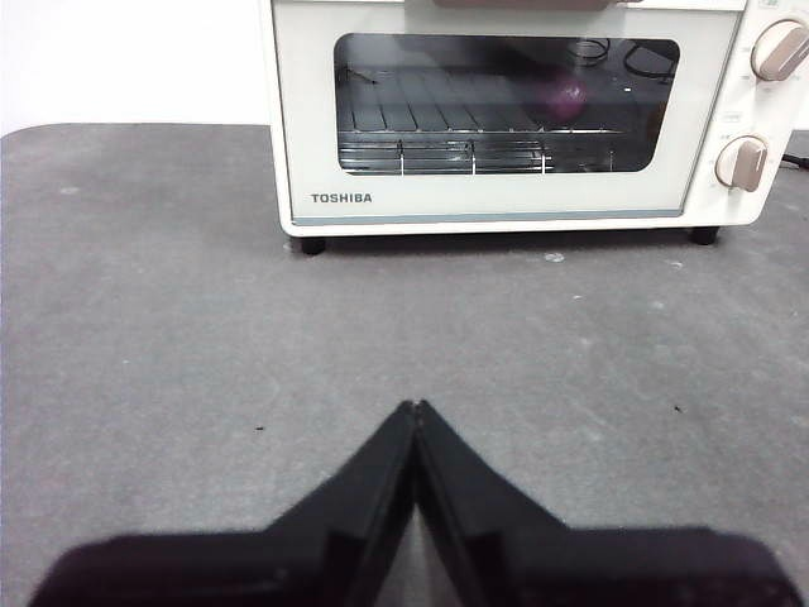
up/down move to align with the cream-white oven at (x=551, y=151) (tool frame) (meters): 0.03 up
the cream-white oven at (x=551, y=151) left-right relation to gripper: right
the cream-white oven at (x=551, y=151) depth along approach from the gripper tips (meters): 0.31
